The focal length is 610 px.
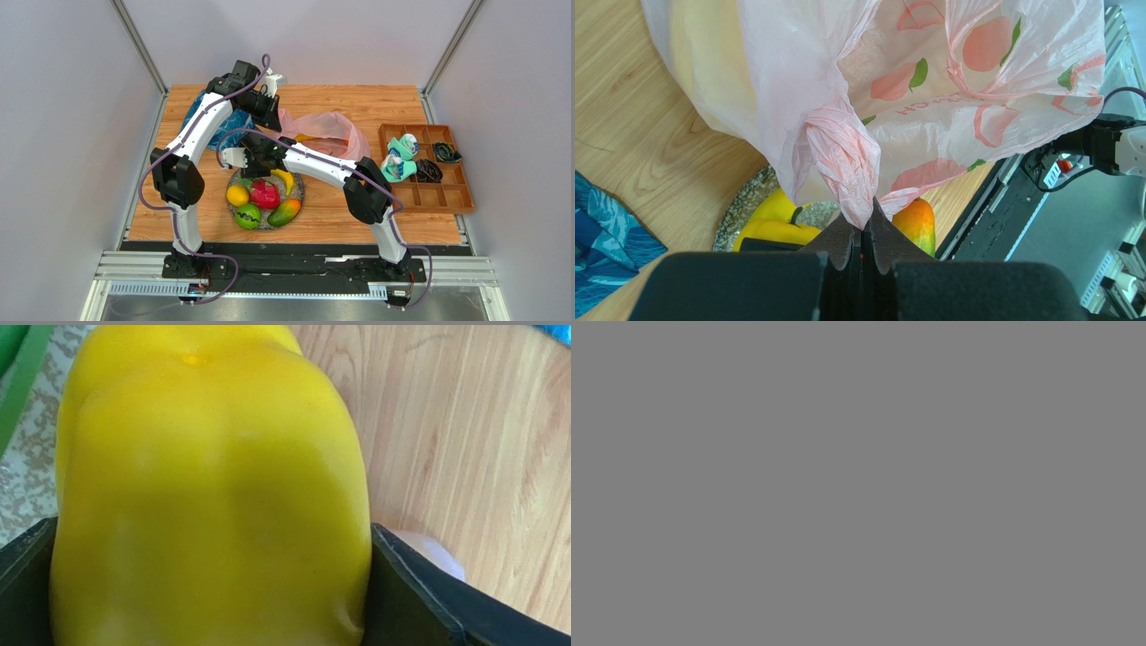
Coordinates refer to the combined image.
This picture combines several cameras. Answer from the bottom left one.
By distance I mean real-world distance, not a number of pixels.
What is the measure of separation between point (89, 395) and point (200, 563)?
3.9 centimetres

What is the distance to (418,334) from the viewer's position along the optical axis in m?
0.29

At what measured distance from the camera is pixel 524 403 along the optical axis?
358 millimetres

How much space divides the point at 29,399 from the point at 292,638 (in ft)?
0.39

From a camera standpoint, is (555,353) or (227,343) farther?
(555,353)

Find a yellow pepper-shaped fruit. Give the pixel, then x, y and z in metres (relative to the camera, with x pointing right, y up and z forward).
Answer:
(206, 510), at (-0.014, -0.004, 0.107)

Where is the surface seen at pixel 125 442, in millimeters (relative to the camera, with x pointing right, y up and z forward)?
(-28, 7, 104)

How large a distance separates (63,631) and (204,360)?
0.06 metres

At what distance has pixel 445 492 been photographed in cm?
34.9

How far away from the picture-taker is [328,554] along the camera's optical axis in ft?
0.39

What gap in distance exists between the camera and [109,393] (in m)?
0.11

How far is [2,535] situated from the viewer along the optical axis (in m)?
0.20

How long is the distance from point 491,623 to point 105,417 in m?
0.07

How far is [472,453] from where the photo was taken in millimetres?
349

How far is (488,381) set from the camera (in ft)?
1.09

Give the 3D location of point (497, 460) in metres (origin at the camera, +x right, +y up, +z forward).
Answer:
(0.120, 0.015, 0.366)

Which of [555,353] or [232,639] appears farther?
[555,353]
